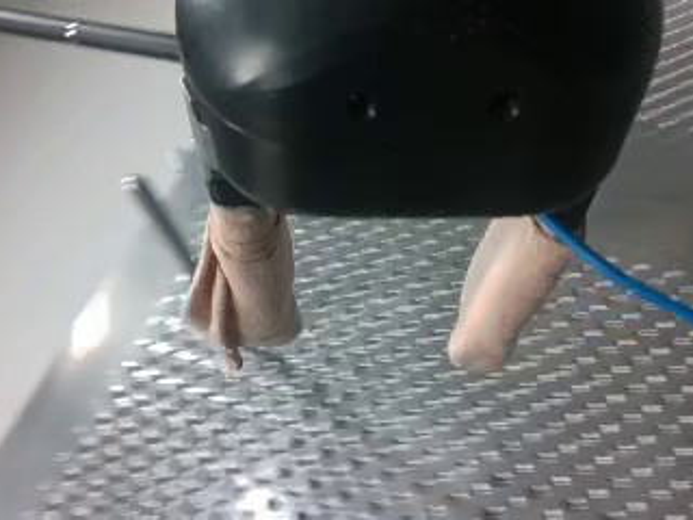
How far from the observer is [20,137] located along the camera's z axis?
2.021 ft

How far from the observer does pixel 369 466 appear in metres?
0.389

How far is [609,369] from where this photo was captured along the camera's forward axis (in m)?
0.402

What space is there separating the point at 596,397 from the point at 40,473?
35.1cm

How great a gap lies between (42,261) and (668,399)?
1.503ft

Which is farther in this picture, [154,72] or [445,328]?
[154,72]

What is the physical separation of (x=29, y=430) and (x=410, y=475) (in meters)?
0.256

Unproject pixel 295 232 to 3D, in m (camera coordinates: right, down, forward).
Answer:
(-0.039, -0.021, 0.502)

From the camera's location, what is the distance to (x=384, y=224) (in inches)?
19.37

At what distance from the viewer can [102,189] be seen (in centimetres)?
56.1

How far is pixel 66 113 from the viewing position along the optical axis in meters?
0.627

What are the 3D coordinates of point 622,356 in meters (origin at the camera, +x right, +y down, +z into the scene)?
(0.170, 0.059, 0.405)

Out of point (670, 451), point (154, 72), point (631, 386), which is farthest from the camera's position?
point (154, 72)

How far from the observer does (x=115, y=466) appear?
414mm

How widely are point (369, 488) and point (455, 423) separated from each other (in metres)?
0.065

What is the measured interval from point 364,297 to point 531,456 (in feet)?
0.496

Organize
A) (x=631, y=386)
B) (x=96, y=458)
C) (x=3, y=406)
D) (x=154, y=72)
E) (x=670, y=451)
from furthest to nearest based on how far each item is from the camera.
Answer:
(x=154, y=72), (x=3, y=406), (x=96, y=458), (x=631, y=386), (x=670, y=451)

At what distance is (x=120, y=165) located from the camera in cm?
57.5

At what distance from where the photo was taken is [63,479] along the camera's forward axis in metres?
0.414

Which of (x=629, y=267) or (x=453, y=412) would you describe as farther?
(x=629, y=267)

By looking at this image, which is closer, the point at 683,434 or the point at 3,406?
the point at 683,434

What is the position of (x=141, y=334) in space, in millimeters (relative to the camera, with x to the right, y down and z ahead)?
(-146, 53, 469)

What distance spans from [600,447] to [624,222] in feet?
0.550
